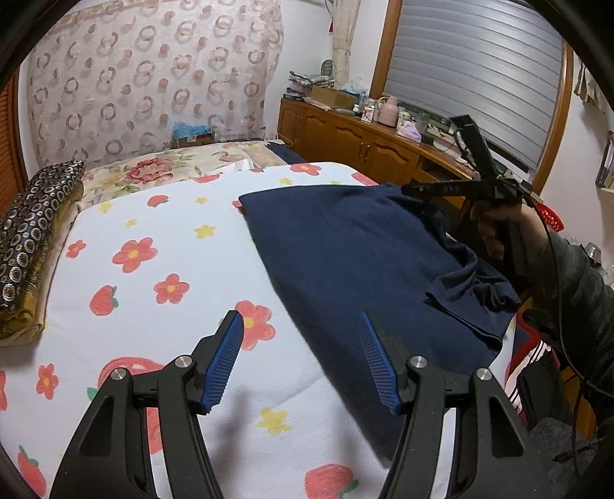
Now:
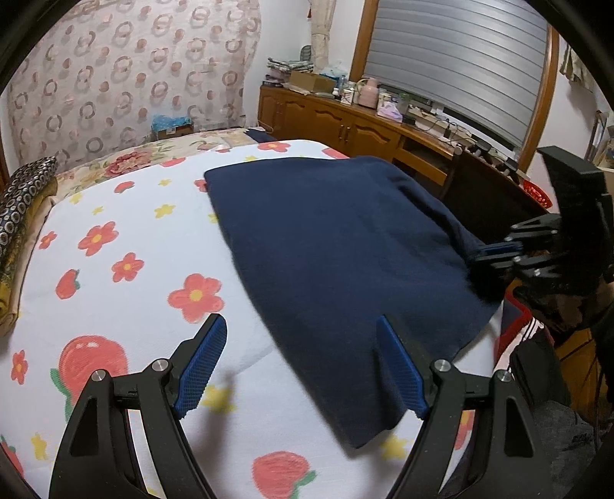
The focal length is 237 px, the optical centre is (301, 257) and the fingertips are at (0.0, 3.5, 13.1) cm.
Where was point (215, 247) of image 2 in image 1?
[259, 274]
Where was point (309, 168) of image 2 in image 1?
[340, 194]
